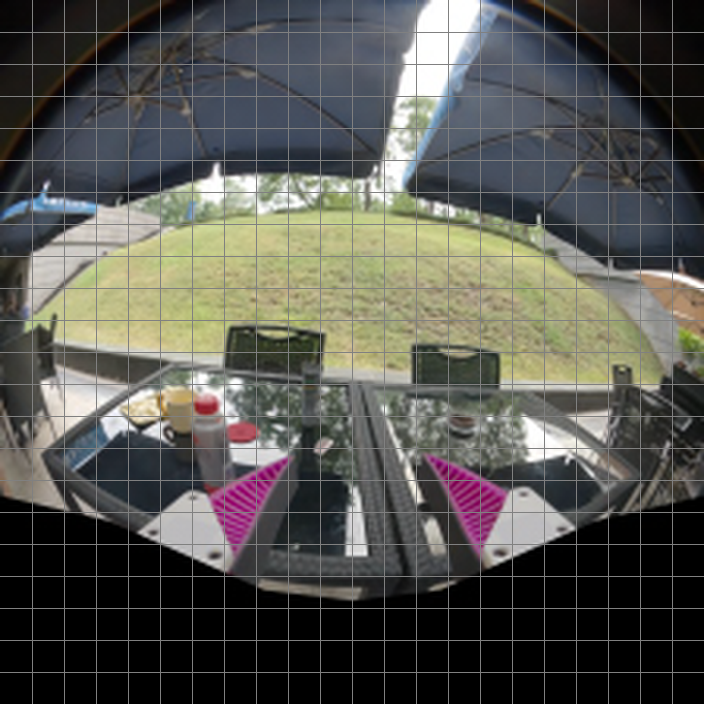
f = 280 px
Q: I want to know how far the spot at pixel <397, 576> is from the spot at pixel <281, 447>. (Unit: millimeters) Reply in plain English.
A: Roughly 377 millimetres in a straight line.
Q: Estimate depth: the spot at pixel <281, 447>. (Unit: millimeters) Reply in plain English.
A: Roughly 556 millimetres.
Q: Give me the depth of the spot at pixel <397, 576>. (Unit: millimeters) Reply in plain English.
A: Its depth is about 254 millimetres.
